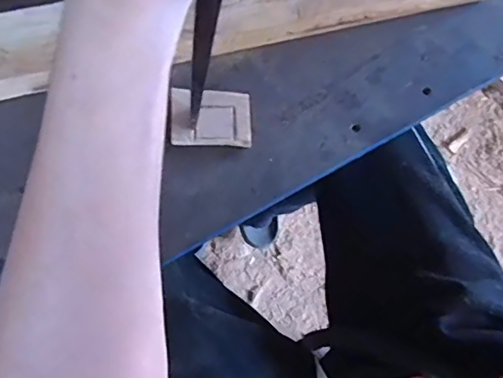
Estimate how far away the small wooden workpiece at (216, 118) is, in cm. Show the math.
Edges: (170, 118), (251, 118)
Physical size: about 6.2 cm
Size in pixels = 251 - 170 = 81 px
Focal length: about 510 px
Depth = focal length * physical size / size in pixels = 510 * 6.2 / 81 = 39.0 cm
